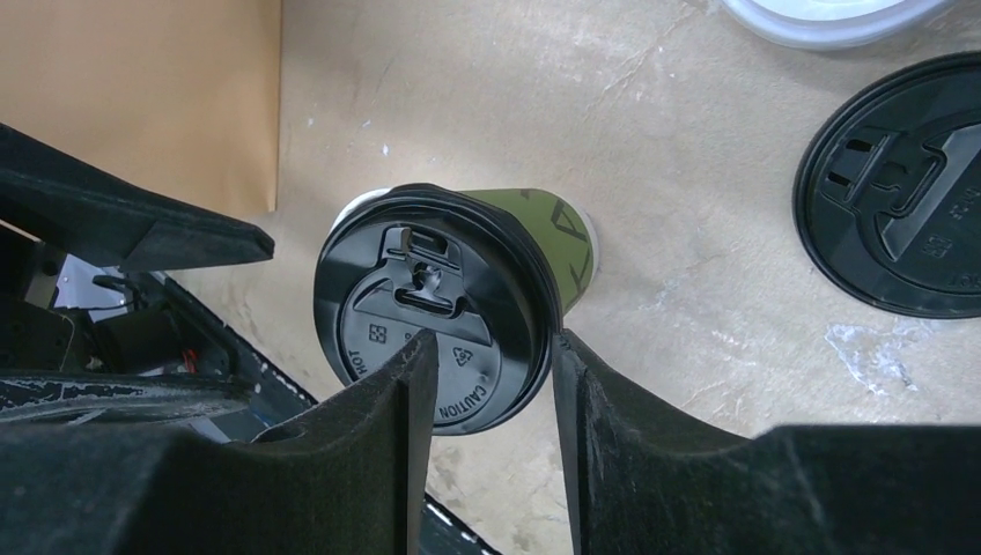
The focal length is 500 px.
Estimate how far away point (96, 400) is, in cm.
13.3
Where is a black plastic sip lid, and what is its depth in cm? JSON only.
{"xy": [887, 193], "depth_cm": 17.1}
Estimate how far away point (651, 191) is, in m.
0.230
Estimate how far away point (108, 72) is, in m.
0.260
